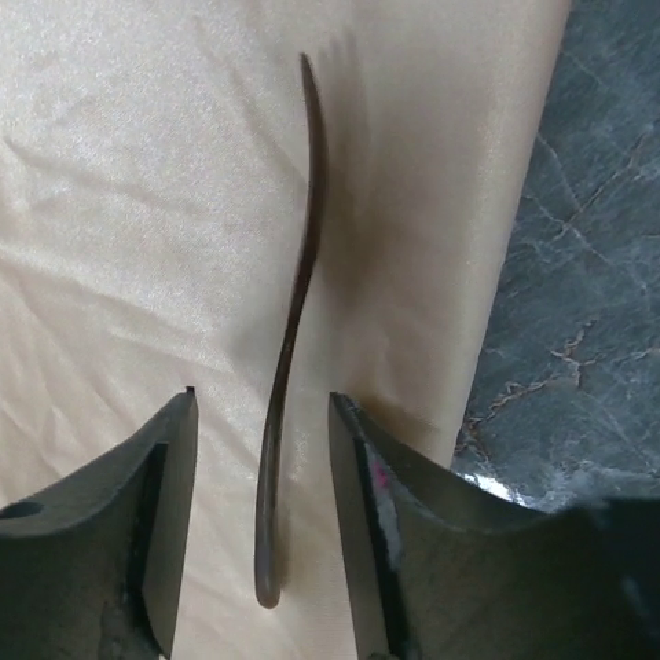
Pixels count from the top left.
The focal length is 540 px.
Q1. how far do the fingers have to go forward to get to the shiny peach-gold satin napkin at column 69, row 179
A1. 8 centimeters.

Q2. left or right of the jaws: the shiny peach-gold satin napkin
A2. Left.

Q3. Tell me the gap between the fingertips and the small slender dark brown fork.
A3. 7 centimeters.

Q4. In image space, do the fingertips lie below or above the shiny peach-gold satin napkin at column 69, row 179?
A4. Below.

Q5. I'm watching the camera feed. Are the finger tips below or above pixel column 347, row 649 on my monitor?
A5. Above.

